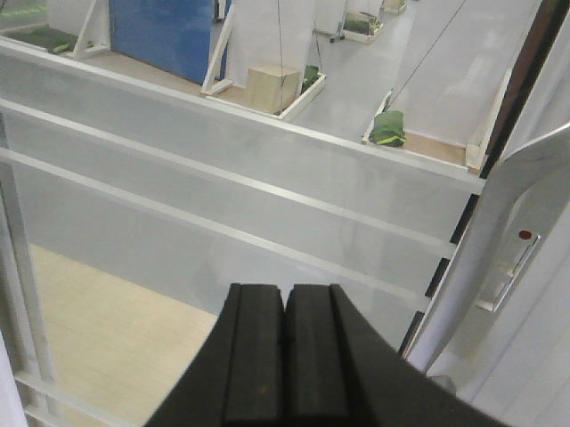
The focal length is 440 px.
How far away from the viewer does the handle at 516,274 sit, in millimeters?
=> 355 mm
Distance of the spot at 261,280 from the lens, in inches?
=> 18.5 in
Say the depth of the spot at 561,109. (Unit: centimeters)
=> 29.9 cm
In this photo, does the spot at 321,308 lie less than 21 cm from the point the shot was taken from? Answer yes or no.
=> yes
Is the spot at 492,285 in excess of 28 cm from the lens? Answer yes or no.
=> yes
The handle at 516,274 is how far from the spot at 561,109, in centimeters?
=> 13.4 cm
